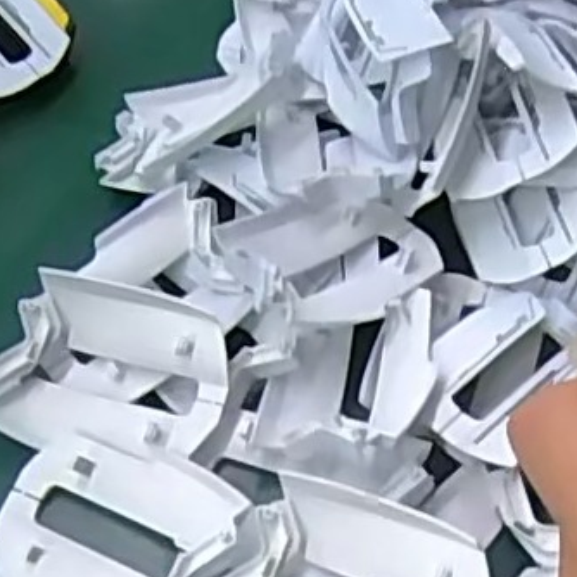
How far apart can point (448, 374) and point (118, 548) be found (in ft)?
0.398

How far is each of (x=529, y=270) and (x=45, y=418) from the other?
0.179 m

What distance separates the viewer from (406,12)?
0.386 m

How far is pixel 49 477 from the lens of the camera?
35.5 centimetres

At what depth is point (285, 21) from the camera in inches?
18.61

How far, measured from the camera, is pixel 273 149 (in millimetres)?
416

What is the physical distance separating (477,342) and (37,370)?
15.2 centimetres

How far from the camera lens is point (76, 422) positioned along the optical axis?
14.19 inches

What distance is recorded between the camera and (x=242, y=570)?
32.2 cm

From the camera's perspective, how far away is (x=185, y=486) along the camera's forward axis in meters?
0.343

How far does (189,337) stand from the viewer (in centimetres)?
36.3

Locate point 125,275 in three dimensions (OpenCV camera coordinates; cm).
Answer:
(-6.1, -0.5, 39.7)

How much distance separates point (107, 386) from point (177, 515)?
2.25 inches

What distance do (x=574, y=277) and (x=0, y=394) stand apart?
0.682 ft

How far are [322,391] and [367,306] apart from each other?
33mm

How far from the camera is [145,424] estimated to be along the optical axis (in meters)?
0.357

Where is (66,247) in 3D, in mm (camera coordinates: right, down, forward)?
(-89, -16, 427)

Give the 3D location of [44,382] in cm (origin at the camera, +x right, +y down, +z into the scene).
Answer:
(-8.4, 3.2, 36.8)
